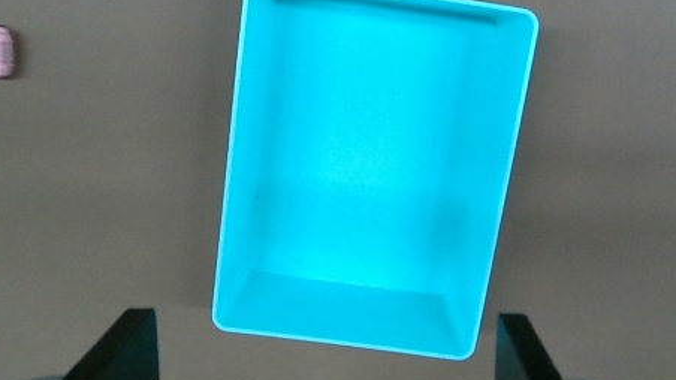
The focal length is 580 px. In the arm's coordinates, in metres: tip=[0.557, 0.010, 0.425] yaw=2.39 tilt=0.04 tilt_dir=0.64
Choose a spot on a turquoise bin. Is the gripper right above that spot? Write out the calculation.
Turquoise bin: pixel (382, 96)
Spot straight below the gripper: (358, 108)
Offset right in the image ~ 0.023 m
Offset up in the image ~ 0.012 m
Image right, in the arm's axes = (cos(yaw), sin(yaw)) = (cos(2.39), sin(2.39)) = (-0.731, 0.683)
Image up, in the arm's axes = (-sin(yaw), cos(yaw)) = (-0.683, -0.731)
Move = offset right * image right + offset up * image up = 0.023 * (-0.731, 0.683) + 0.012 * (-0.683, -0.731) = (-0.025, 0.007) m
Goal = tip + move = (0.557, 0.010) + (-0.025, 0.007) = (0.532, 0.017) m
Distance to move = sqrt((-0.025)**2 + 0.007**2) = 0.026 m
Lined up (within 0.02 m)? 0.026 >= 0.02, so no
